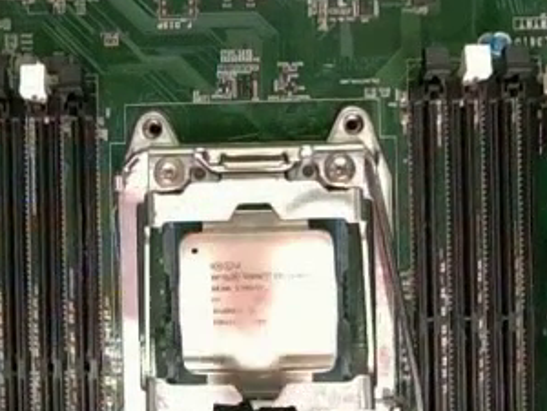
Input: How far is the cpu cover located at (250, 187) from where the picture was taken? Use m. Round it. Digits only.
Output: 0.20
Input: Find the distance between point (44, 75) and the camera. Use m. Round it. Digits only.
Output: 0.18
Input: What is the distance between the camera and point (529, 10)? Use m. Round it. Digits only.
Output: 0.20
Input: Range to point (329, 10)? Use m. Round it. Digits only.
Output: 0.20
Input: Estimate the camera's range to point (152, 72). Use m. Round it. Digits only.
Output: 0.20
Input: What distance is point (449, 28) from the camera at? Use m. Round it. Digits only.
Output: 0.20
